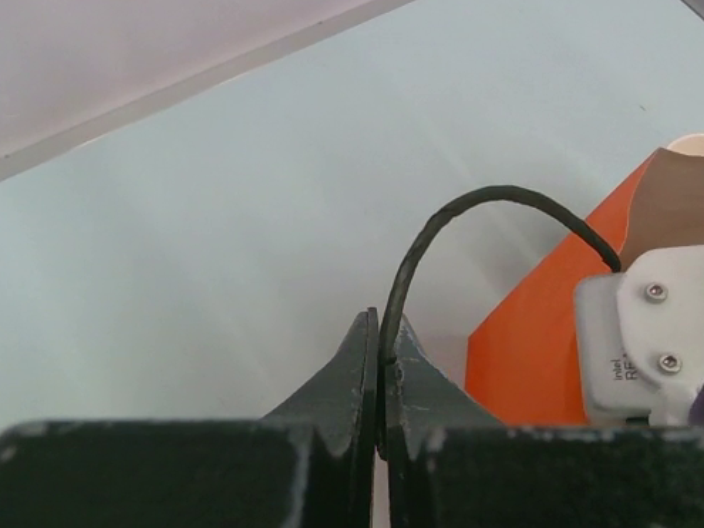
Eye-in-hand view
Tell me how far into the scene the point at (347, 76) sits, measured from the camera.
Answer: About 53.5 centimeters
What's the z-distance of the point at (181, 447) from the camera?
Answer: About 3.4 centimeters
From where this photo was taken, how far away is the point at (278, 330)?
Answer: About 42.8 centimeters
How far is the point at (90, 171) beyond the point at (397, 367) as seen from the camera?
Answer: About 36.8 centimeters
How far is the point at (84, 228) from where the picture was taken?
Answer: About 44.8 centimeters
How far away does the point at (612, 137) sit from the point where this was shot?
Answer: About 53.6 centimeters
